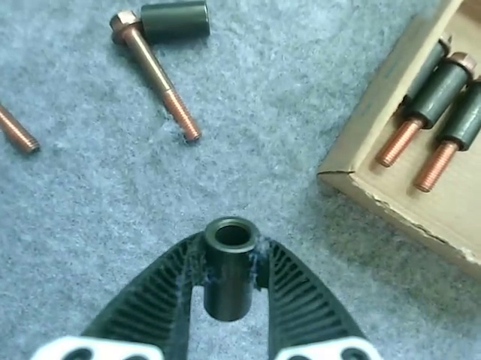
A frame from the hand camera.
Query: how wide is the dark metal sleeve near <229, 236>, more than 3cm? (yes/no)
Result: no
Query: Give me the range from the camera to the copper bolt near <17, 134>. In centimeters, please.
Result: 17.8cm
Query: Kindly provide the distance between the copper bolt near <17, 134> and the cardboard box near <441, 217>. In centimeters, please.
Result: 24.2cm
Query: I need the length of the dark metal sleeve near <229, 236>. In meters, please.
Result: 0.039m
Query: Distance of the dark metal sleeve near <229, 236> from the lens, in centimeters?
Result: 12.7cm
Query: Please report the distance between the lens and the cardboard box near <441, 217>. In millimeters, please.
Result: 203mm
